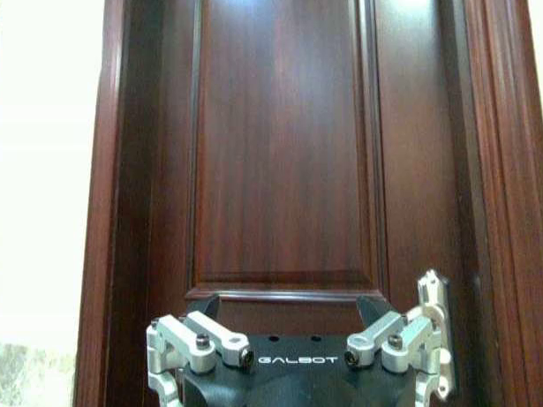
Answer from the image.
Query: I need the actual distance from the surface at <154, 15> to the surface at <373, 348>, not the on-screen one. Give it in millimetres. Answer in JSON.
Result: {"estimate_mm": 861}
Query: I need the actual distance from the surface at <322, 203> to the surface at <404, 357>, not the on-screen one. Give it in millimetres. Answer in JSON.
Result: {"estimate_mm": 440}
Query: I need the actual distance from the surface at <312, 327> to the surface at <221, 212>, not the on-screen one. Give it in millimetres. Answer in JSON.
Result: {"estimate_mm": 271}
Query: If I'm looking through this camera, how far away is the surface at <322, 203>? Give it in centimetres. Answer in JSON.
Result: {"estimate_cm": 55.3}
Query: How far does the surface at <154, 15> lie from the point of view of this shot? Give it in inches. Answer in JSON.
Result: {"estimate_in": 30.6}
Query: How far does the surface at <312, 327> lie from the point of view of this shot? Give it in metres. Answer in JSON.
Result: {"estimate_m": 0.523}
